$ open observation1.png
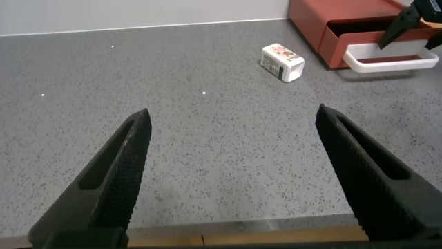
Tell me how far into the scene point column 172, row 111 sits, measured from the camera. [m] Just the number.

0.384

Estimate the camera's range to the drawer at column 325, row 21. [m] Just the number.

0.453

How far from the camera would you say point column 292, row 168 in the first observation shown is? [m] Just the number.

0.298

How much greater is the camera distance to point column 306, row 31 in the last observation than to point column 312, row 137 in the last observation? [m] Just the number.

0.195

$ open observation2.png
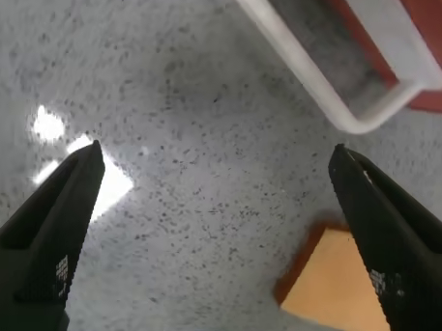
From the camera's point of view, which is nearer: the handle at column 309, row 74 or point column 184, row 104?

handle at column 309, row 74

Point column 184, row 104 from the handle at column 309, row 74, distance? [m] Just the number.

0.083

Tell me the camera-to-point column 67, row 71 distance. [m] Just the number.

0.194

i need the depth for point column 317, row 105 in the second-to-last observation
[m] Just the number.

0.382

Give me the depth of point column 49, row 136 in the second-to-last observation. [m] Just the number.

0.353

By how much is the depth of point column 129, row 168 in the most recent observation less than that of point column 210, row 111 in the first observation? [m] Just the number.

0.162

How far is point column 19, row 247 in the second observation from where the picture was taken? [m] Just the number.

0.076

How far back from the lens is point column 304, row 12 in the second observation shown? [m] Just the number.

0.213

